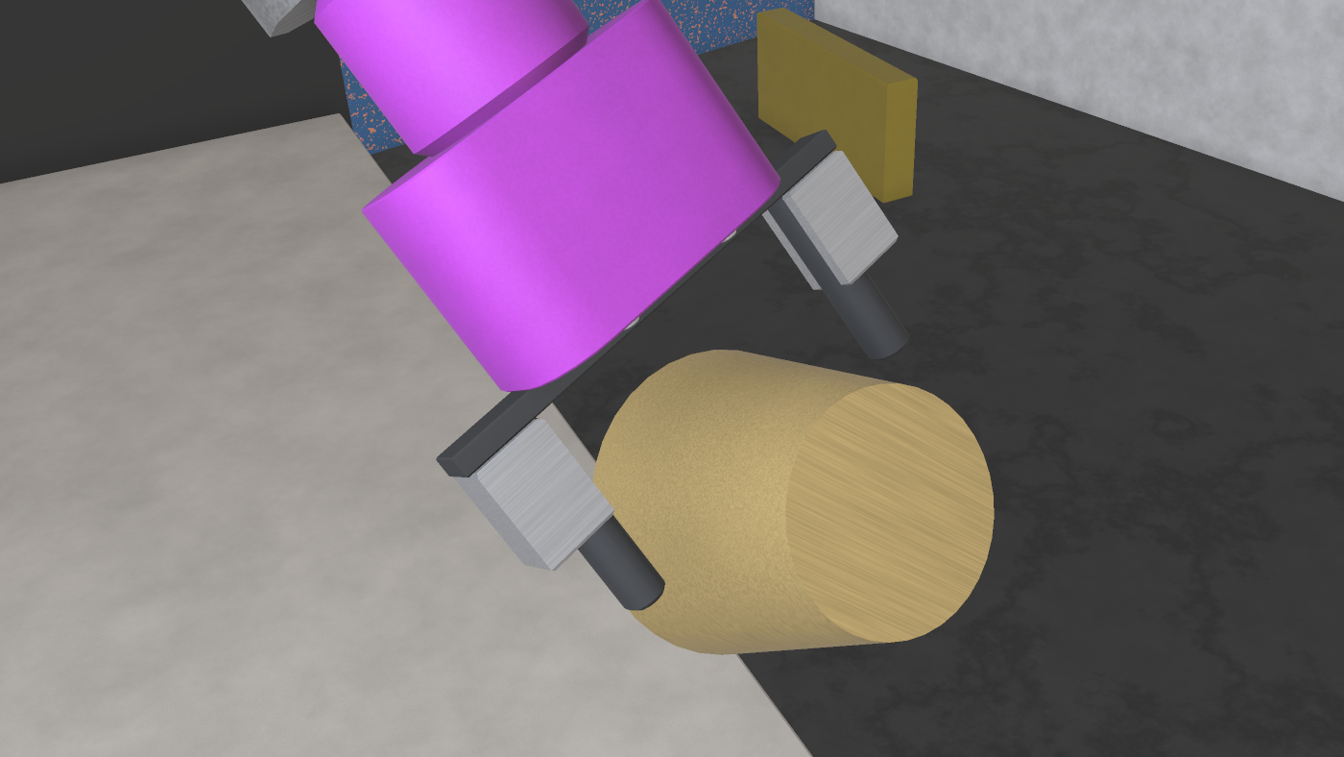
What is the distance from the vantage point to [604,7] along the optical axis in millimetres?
3578

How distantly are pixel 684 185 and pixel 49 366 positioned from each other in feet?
3.04

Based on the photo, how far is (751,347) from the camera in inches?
98.43

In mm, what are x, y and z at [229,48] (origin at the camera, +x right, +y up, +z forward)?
(-469, 350, 1440)

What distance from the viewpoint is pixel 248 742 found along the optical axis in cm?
74.3

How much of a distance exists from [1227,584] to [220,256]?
142.1cm

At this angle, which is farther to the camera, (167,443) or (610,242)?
(167,443)

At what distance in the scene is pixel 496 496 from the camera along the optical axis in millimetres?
306

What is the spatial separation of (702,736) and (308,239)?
71.3 centimetres

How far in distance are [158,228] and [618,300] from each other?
110.9 cm

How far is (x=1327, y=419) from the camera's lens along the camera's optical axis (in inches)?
87.40

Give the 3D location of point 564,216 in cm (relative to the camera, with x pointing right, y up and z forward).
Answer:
(-2.4, 3.6, 29.9)

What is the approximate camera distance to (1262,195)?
2912 millimetres

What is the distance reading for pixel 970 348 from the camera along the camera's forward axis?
2458mm

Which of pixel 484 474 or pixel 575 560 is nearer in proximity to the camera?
pixel 484 474

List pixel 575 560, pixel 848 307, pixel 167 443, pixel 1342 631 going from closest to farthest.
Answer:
1. pixel 848 307
2. pixel 575 560
3. pixel 167 443
4. pixel 1342 631

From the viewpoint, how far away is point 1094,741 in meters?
1.68

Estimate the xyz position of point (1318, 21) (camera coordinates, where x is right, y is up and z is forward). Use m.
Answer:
(1.318, 0.727, 2.770)

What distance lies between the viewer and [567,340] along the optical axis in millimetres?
300

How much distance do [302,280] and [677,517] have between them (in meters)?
0.92

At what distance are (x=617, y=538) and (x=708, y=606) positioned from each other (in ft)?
0.12

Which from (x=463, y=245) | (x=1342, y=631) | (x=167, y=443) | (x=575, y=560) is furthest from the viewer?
(x=1342, y=631)

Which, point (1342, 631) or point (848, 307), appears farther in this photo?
point (1342, 631)
